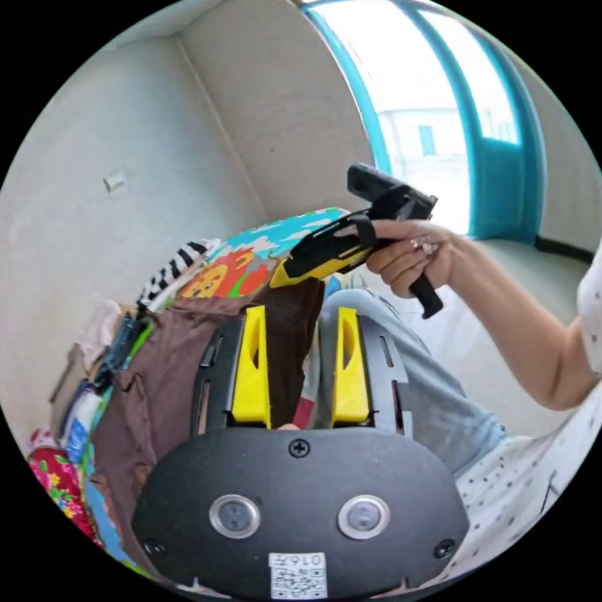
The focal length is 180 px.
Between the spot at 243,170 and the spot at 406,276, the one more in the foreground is the spot at 406,276.
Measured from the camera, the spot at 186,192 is 1.32 m away.
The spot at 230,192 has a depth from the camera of 1.75 m.
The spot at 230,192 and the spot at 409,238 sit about 2.18 m from each other.
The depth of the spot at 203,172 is 1.43 m.
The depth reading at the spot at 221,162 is 1.58 m.
